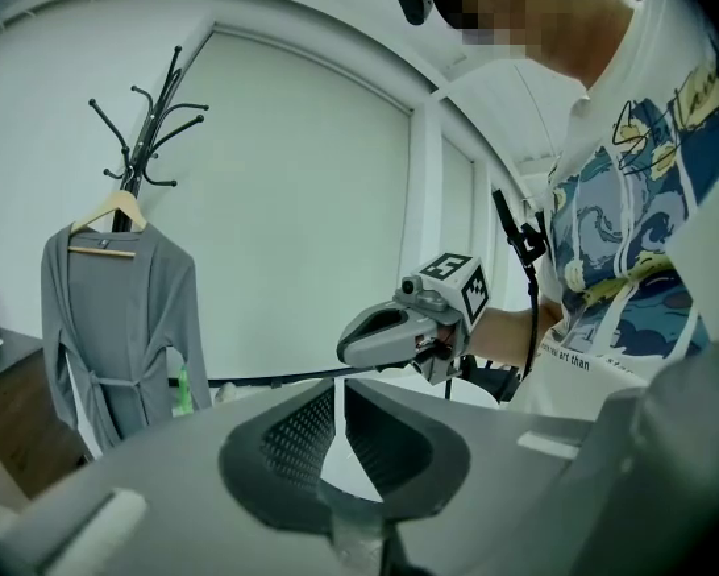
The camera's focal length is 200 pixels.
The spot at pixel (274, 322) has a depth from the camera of 924 millimetres.
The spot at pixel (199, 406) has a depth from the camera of 394 millimetres.
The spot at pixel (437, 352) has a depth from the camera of 235 millimetres.
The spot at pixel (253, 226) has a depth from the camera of 824 millimetres.
